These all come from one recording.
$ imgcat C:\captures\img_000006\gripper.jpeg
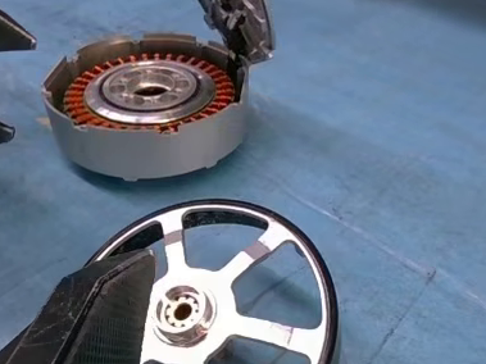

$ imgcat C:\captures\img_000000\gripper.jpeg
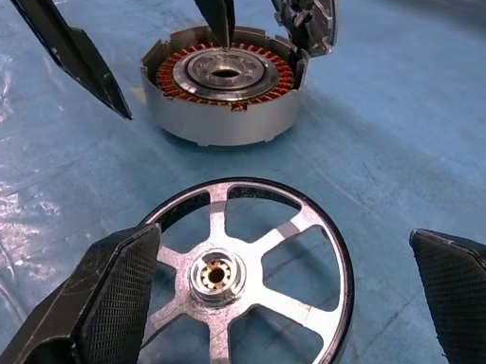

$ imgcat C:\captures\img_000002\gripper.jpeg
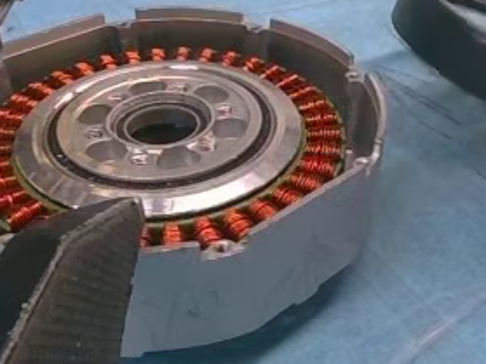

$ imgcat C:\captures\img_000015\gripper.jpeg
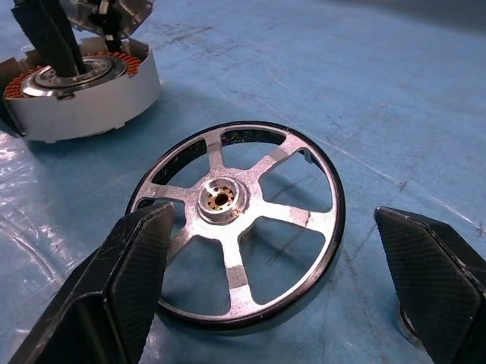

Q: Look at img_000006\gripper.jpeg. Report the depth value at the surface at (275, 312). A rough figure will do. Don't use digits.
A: Seven inches.
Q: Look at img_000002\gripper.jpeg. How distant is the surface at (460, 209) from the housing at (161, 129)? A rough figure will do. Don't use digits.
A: Three inches.
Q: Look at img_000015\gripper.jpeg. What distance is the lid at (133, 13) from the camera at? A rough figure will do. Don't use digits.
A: Seven inches.
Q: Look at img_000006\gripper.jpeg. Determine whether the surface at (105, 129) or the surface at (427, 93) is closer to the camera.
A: The surface at (105, 129).
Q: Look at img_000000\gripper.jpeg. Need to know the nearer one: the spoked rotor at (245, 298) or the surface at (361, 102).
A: The spoked rotor at (245, 298).
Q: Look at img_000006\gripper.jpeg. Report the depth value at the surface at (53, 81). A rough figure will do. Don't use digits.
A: Nine inches.
